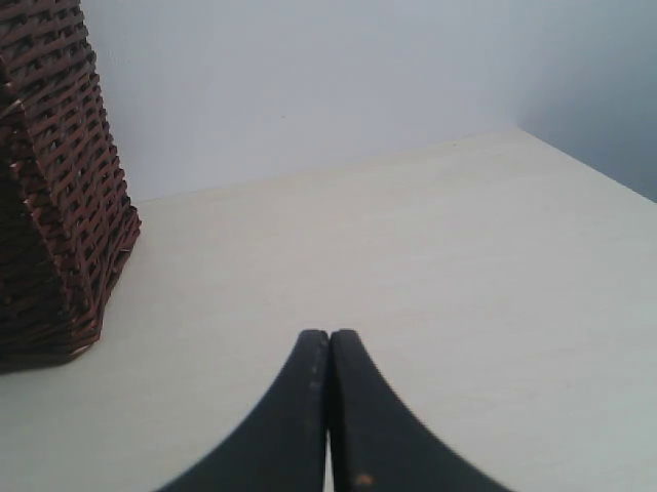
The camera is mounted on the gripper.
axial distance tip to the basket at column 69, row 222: 25.7 cm.
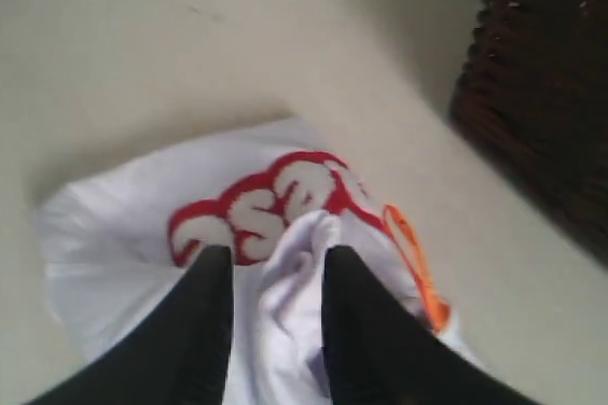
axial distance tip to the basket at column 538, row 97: 18.4 cm.
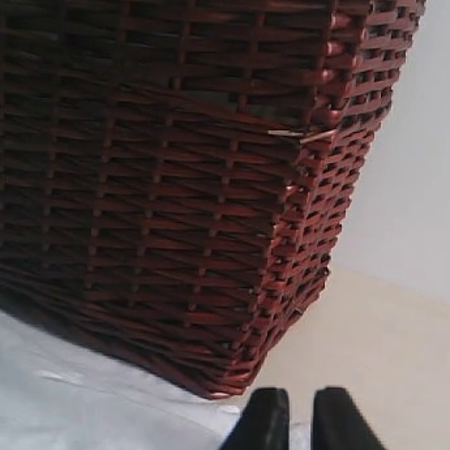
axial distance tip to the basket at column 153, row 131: 29.6 cm.
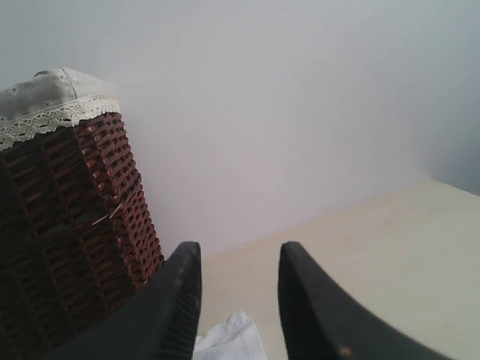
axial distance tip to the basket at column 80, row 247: 27.2 cm.
